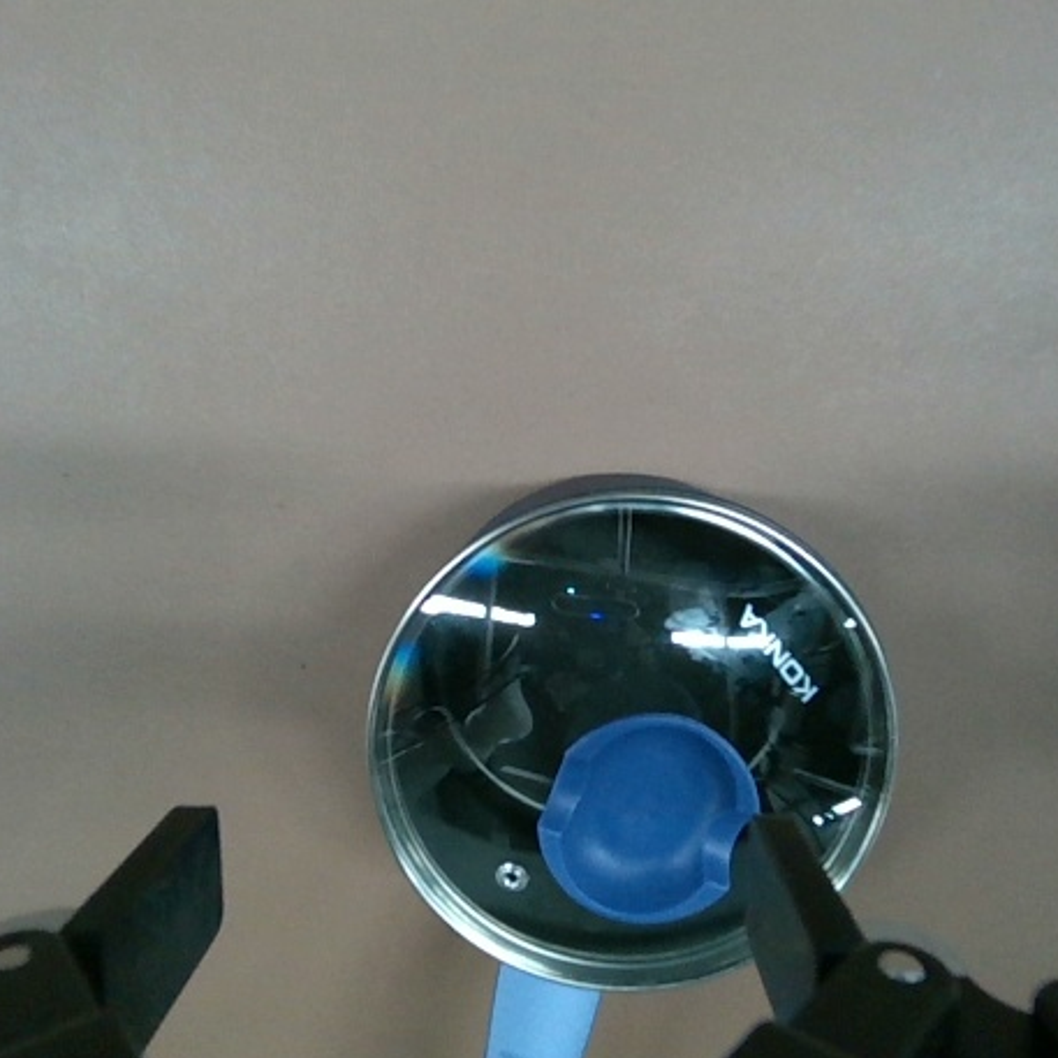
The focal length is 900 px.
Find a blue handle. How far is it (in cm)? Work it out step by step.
Position in the image: (540, 1038)
Edge pixels: (491, 1017), (589, 1037)
Apparent size = sqrt((589 - 491)^2 + (1037 - 1017)^2) = 100 px
Physical size ≈ 3.5 cm
Distance = focal length * physical size / apparent size = 900 * 3.5 / 100 = 31.5 cm
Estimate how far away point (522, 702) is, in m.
0.316
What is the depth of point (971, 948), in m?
0.398
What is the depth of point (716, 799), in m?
0.245
